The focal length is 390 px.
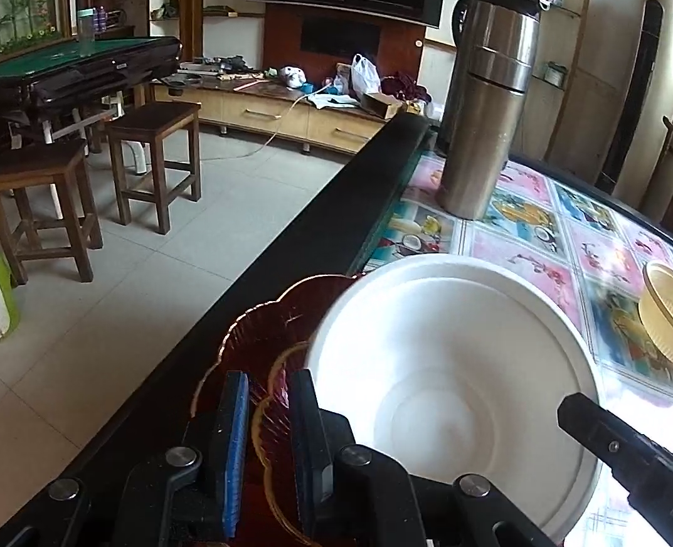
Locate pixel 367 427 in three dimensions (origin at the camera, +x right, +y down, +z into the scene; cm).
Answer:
(1.6, 6.8, 16.4)

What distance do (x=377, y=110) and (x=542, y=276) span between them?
1886 millimetres

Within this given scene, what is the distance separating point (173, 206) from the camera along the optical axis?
159.0 centimetres

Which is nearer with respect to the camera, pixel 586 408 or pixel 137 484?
pixel 137 484

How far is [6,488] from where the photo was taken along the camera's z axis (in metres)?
0.585

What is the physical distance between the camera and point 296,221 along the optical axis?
344 mm

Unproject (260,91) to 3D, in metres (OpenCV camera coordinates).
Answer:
(-0.421, -1.104, 2.123)

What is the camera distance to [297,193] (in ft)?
5.987

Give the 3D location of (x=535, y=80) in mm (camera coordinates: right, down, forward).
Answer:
(1217, -1100, 1844)

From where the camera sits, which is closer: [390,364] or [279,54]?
[390,364]

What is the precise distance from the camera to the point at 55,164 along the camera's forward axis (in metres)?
0.943

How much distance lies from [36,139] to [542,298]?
1.888 meters

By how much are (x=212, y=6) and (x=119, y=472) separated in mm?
2919

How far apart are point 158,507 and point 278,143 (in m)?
2.373

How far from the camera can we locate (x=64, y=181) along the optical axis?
37.20 inches

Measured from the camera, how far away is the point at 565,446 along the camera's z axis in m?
0.133

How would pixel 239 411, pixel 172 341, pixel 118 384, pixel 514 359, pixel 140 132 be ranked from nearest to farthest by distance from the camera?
pixel 239 411 → pixel 514 359 → pixel 118 384 → pixel 172 341 → pixel 140 132

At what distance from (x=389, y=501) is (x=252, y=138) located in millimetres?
2448

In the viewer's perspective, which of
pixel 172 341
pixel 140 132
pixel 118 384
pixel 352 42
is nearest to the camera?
pixel 118 384

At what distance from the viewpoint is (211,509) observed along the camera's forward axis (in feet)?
0.205

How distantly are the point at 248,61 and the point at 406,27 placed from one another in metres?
1.138

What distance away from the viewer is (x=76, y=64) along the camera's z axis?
1.002 metres

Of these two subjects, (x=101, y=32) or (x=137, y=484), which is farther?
(x=101, y=32)
